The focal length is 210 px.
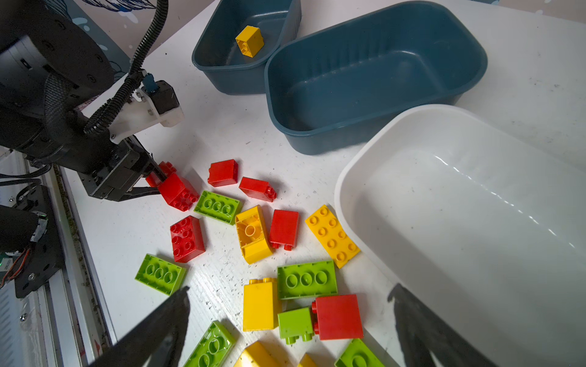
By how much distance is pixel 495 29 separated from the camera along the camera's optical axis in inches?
12.17

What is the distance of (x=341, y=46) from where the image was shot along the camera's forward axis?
1.023 ft

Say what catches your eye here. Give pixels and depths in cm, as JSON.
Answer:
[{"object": "white tub", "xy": [459, 222], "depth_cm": 21.7}]

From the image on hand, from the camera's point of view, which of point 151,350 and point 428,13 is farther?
point 428,13

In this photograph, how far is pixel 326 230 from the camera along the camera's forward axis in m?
0.24

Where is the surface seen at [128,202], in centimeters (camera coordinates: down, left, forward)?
(3.6, 27.3, 34.3)

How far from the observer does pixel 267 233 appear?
254 millimetres

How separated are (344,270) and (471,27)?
0.40m

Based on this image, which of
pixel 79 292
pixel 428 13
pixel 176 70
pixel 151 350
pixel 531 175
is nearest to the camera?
pixel 151 350

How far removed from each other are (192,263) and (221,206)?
0.08 m

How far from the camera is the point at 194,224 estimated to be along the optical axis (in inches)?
11.12

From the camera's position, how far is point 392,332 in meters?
0.20

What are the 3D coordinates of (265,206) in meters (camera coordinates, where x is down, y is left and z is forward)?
(0.035, 0.037, 0.281)

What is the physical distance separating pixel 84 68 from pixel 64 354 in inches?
13.04

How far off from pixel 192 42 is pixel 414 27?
0.48m

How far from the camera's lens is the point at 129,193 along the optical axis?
0.882 feet

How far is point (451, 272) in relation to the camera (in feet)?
0.66

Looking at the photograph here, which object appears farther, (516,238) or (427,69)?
(427,69)
